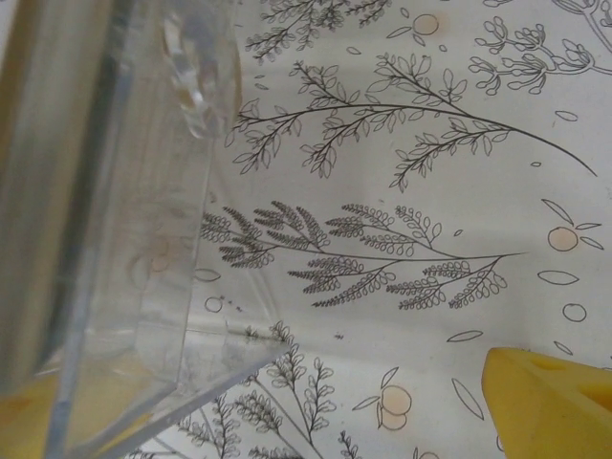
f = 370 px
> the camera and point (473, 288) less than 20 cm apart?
yes
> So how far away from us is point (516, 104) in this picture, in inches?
5.0
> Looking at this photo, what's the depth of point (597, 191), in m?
0.117
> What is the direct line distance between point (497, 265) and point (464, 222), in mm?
17
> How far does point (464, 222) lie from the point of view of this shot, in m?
0.122
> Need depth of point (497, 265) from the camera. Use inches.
4.6
